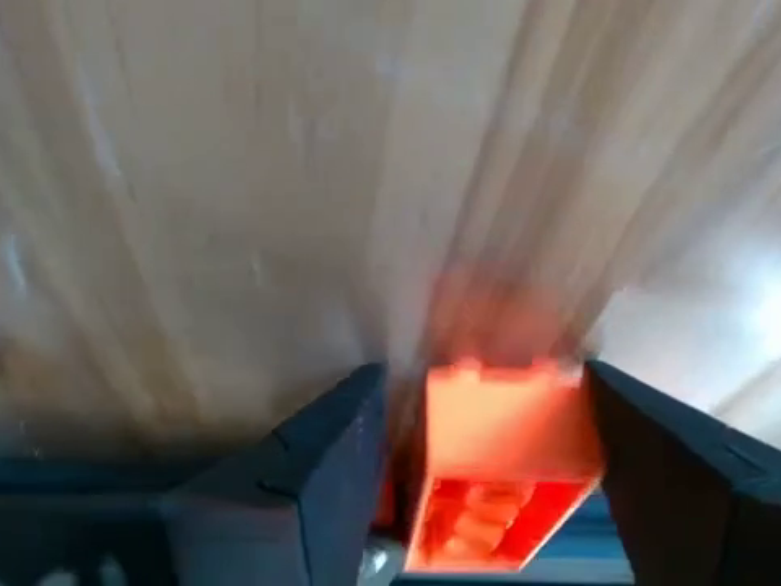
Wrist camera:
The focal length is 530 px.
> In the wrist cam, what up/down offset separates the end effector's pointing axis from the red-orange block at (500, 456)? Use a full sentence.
On the wrist cam picture, the red-orange block at (500, 456) is away from where the fingers aim, vertically, by 0.3 cm down.
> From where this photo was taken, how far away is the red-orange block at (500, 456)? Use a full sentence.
From the lens, the red-orange block at (500, 456) is about 9.2 cm away.
